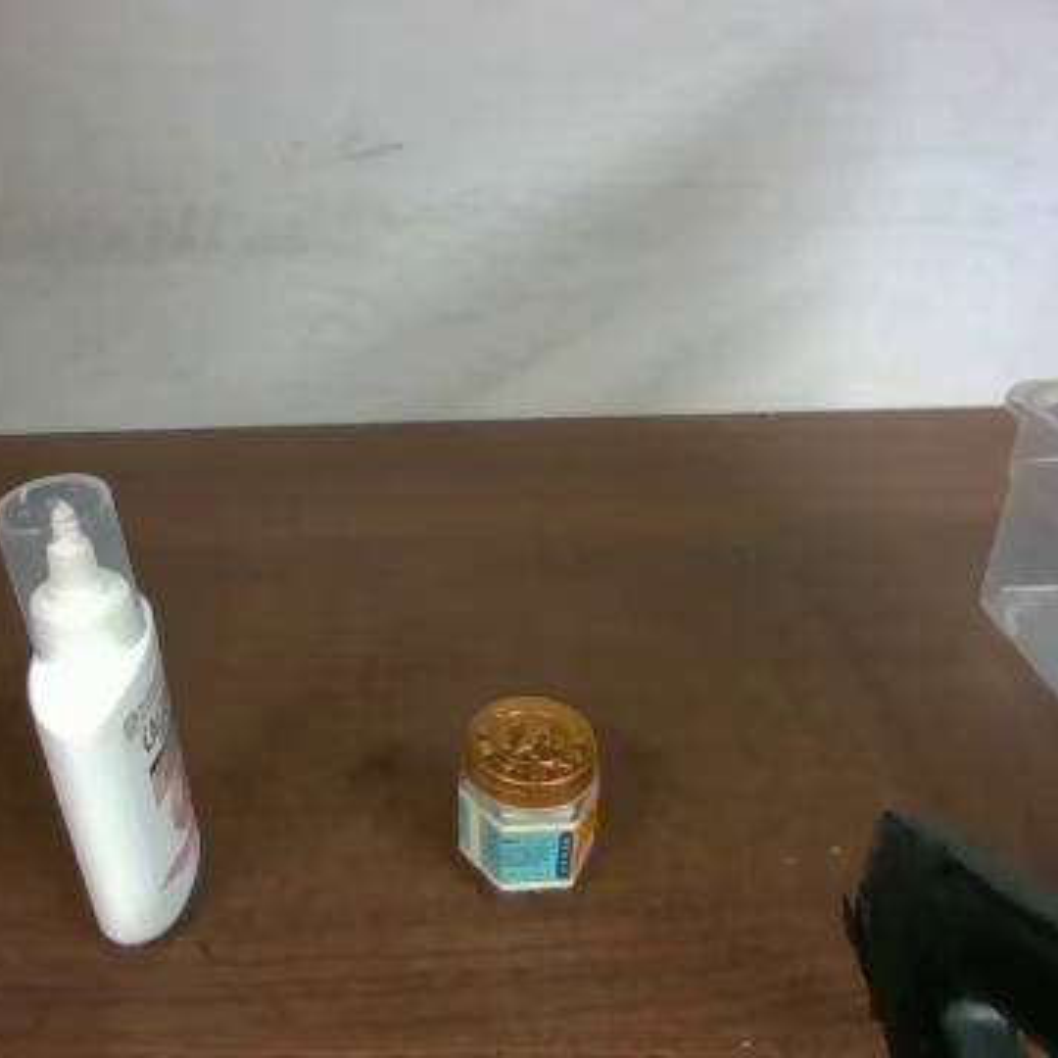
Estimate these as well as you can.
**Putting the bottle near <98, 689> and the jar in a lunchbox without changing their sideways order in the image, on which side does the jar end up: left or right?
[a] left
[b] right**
[b] right

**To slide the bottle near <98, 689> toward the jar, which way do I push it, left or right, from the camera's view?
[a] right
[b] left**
[a] right

